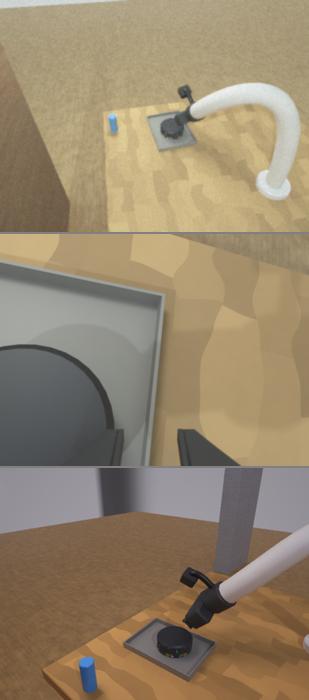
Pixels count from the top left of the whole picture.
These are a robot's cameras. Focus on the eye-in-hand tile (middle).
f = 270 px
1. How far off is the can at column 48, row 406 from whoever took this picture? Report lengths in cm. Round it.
12
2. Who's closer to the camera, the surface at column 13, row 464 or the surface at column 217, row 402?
surface at column 13, row 464
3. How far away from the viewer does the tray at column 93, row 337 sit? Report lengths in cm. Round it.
18
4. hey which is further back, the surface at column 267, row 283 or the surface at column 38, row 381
surface at column 267, row 283
